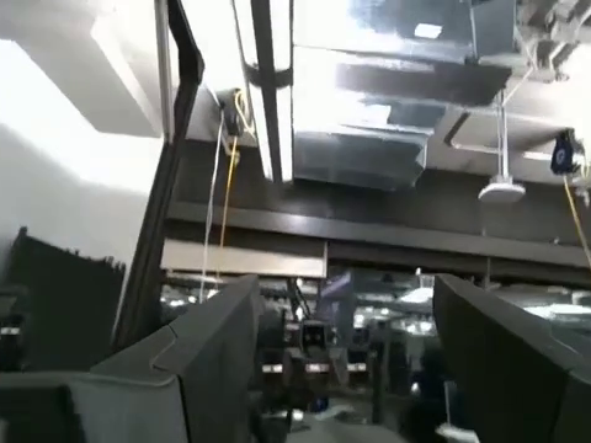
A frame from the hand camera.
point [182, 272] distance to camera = 4.25 m.
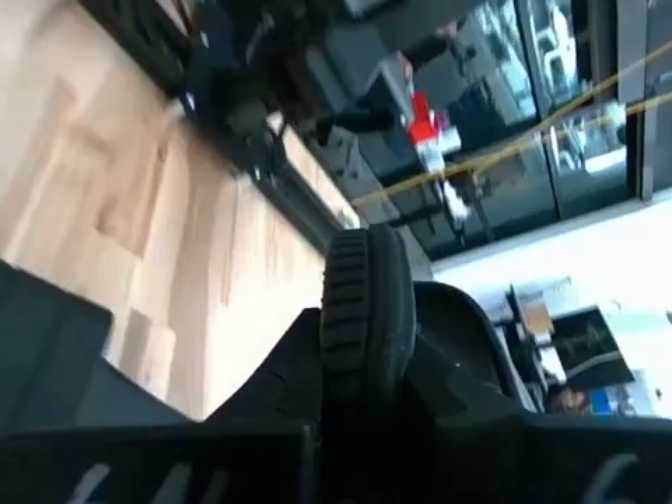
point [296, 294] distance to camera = 0.54 m.
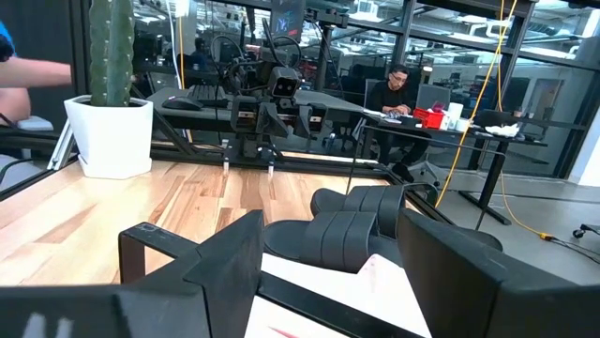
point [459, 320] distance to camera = 0.07 m.
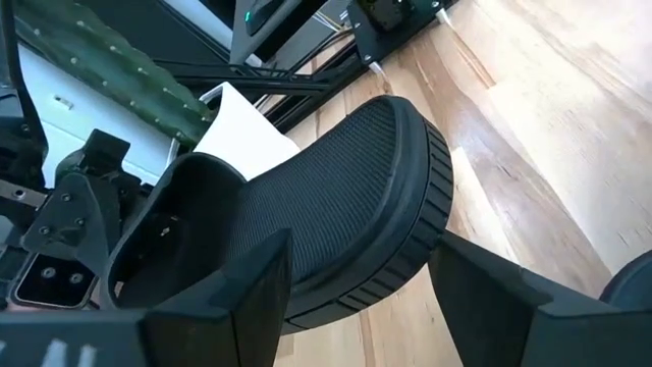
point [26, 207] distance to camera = 0.19 m.
